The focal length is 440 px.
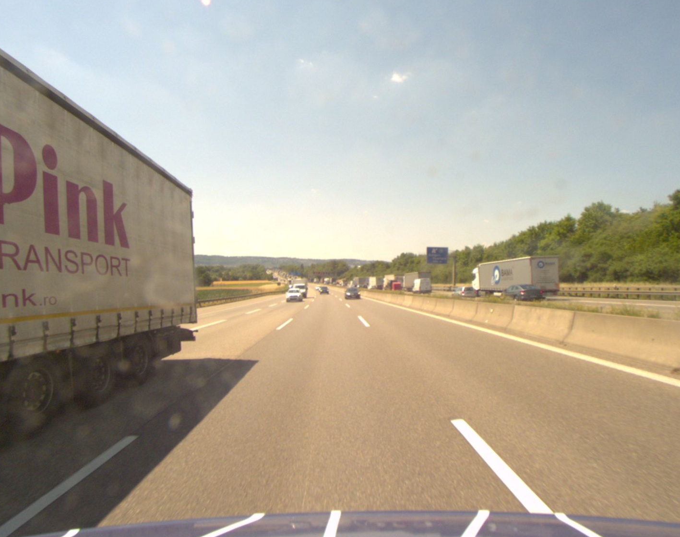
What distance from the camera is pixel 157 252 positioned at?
826cm

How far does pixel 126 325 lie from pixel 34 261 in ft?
7.26

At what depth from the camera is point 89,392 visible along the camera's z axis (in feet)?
18.8

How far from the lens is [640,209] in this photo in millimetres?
81113

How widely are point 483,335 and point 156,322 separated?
32.9ft

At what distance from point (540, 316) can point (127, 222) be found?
34.5ft

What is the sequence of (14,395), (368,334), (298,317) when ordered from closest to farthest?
1. (14,395)
2. (368,334)
3. (298,317)

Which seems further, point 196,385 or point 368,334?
point 368,334

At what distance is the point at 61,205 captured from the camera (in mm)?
5405

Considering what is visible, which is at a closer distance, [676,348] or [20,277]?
[20,277]

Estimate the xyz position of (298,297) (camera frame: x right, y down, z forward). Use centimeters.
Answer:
(-493, 356, 5187)

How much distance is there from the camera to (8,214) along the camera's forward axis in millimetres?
4489

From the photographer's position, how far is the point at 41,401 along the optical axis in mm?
4956

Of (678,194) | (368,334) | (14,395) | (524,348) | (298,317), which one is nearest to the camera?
(14,395)

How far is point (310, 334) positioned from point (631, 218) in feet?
239

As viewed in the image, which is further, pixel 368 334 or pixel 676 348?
pixel 368 334

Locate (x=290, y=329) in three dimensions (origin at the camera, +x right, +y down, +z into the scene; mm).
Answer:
(-2080, 2565, 17981)

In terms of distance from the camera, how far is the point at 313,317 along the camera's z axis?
79.8 ft

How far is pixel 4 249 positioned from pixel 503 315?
13734 mm

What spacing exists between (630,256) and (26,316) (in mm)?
63176

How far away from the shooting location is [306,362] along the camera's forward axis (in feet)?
32.6

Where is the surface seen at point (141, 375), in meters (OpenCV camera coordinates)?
(-3.49, 1.89, 7.54)

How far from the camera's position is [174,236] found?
366 inches
